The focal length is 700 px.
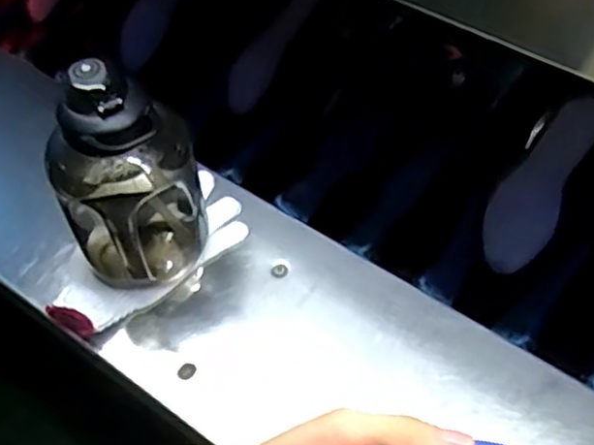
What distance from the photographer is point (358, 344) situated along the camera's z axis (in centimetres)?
64.8

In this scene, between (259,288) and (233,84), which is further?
(233,84)

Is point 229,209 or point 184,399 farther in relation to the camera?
point 229,209

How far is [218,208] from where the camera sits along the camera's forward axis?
0.731m

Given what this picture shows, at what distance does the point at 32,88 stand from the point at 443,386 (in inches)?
23.87

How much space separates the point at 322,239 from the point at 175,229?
145 mm

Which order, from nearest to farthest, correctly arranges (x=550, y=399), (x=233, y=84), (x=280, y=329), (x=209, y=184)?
(x=550, y=399), (x=280, y=329), (x=209, y=184), (x=233, y=84)

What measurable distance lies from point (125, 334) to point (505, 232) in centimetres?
40.4

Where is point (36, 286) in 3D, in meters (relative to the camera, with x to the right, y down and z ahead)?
(-0.252, 0.062, 0.684)

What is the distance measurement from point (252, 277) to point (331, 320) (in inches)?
3.64

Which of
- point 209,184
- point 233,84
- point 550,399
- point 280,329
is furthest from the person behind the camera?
point 233,84

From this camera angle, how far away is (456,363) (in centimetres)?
63.1

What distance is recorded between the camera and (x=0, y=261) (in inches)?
27.56

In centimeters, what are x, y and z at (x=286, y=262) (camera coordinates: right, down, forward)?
(-1.1, 3.9, 69.8)

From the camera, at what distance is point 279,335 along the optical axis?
66.5 centimetres

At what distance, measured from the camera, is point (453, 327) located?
0.656m

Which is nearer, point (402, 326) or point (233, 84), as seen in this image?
point (402, 326)

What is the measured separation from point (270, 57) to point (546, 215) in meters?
0.384

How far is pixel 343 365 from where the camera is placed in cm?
64.2

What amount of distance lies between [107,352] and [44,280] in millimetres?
98

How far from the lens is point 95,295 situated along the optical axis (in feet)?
2.124

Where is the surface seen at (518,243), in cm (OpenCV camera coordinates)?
(23.2, 2.2, 73.1)

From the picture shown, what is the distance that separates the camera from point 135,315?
0.667m
